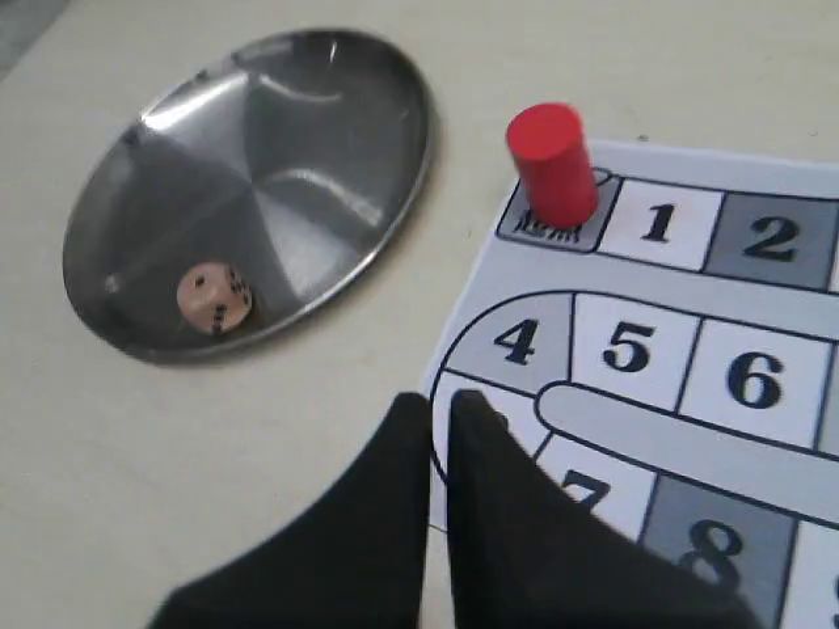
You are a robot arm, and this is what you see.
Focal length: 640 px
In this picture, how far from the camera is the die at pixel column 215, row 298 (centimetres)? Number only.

33.2

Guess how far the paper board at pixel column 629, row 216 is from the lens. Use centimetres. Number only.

32.5

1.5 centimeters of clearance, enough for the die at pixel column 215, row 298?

No.

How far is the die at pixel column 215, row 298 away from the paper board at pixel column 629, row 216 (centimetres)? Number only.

21.4

